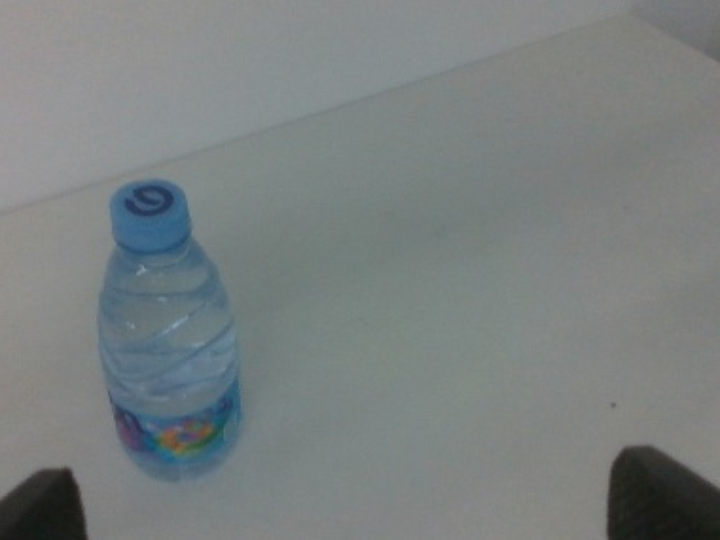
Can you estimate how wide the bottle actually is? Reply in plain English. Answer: The span of the bottle from edge to edge is 6.0 cm.
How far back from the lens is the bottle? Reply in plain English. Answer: The camera depth at the bottle is 37.3 cm.
